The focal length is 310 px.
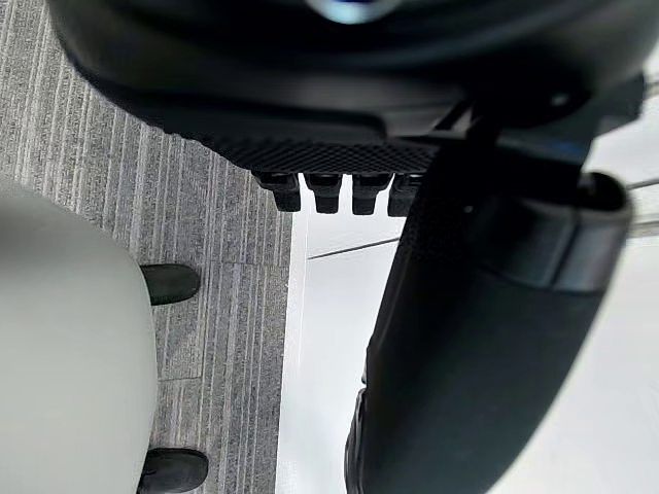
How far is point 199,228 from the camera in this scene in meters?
0.563

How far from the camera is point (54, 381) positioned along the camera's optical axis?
11.4cm

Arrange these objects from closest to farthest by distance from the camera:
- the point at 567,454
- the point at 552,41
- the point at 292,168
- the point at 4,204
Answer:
1. the point at 552,41
2. the point at 292,168
3. the point at 4,204
4. the point at 567,454

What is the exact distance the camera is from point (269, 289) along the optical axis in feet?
2.020

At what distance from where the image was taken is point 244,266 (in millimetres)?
596

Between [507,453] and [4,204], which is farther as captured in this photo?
[4,204]

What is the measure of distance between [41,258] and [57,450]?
7.7 centimetres

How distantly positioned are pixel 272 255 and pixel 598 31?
607mm

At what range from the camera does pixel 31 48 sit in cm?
47.3

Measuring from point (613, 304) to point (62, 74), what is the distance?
0.753 metres

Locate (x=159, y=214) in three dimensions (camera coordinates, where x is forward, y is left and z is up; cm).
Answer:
(53.7, 32.2, 8.3)

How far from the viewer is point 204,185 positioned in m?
0.572

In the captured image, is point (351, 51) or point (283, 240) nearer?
point (351, 51)

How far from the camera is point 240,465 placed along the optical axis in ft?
1.878

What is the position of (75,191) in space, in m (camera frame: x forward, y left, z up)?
(0.486, 0.425, 0.112)

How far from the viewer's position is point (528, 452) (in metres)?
0.189

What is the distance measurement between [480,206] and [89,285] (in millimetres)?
171

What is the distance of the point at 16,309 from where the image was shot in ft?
0.370

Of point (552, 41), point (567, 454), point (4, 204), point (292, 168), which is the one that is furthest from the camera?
point (567, 454)

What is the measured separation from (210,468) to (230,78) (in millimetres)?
679

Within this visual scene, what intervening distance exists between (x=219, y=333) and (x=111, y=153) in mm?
354

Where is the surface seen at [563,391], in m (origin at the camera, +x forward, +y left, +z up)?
(0.175, -0.125, -0.073)

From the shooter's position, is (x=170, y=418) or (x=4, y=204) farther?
(x=170, y=418)
